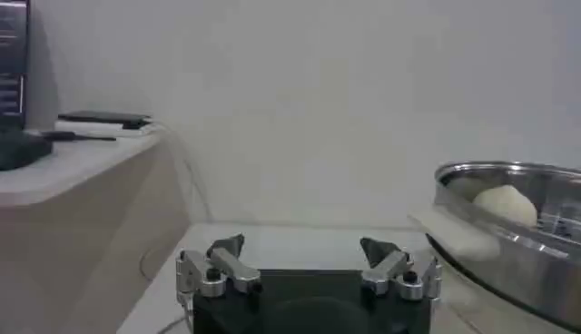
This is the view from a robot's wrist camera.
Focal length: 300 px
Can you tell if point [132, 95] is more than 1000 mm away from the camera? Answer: No
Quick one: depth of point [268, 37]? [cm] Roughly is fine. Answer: 58 cm
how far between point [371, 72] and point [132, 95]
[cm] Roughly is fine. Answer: 49 cm
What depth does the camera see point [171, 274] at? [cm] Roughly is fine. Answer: 54 cm
